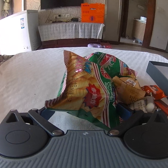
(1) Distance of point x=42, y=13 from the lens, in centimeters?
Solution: 161.4 cm.
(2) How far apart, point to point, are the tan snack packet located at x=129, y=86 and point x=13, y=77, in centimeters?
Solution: 32.7 cm.
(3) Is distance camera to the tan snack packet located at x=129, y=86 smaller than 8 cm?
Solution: No.
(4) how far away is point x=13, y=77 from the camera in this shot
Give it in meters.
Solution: 0.256 m.
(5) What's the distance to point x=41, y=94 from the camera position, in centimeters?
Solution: 20.8 cm.
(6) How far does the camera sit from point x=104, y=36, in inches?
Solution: 80.6 in.
